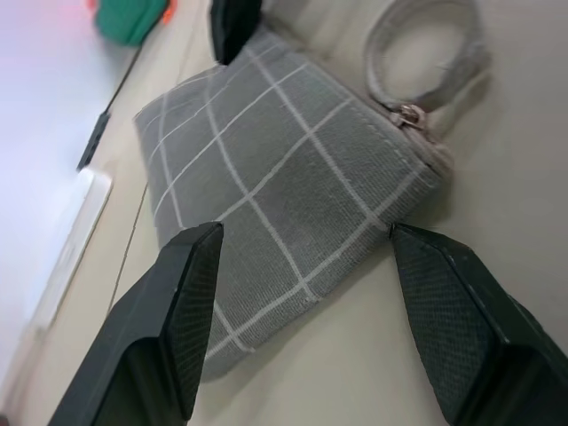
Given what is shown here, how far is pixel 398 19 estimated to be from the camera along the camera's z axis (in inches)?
4.61

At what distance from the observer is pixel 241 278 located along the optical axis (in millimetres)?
128

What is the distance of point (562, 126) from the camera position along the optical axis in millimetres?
77

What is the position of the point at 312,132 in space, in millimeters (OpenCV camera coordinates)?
(11, -29, 123)

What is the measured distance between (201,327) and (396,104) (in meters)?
0.08

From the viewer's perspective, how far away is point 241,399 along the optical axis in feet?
0.40

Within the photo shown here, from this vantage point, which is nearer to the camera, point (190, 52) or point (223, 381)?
point (223, 381)

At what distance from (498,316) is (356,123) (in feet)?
0.23

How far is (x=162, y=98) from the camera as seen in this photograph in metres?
0.23

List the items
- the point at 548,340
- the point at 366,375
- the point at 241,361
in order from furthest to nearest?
the point at 241,361 > the point at 366,375 > the point at 548,340

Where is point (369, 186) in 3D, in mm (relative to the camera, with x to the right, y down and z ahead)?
(25, -8, 102)

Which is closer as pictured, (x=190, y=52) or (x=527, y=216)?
(x=527, y=216)

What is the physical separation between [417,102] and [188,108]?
144mm

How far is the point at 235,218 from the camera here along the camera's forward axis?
0.14m

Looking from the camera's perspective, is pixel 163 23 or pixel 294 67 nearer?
pixel 294 67

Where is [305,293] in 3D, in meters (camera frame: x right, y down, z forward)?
(0.007, 0.025, 0.112)

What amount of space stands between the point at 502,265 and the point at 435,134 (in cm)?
4.0

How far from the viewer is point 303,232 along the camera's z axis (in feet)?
0.38

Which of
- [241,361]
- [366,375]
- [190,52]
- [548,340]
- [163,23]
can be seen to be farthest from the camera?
[163,23]

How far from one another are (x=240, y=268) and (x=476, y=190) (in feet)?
0.27

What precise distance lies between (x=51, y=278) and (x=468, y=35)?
44.2 cm

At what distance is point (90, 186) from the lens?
39.2 cm

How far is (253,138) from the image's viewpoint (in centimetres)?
14.6
